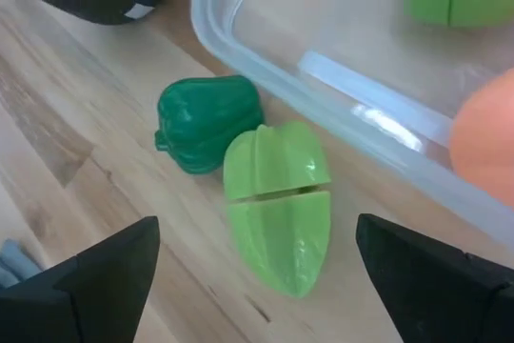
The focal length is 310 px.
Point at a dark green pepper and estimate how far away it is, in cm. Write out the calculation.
Location: (210, 110)
Edges: (160, 128), (262, 122)
Span in the image = sqrt((262 - 160)**2 + (128 - 122)**2) = 102 px
Actual span ~ 5.3 cm
Distance from the camera = focal length * actual span / span in the image = 310 * 5.3 / 102 = 16.1 cm
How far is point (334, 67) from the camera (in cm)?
16.5
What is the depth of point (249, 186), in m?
0.137
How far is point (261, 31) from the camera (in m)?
0.184
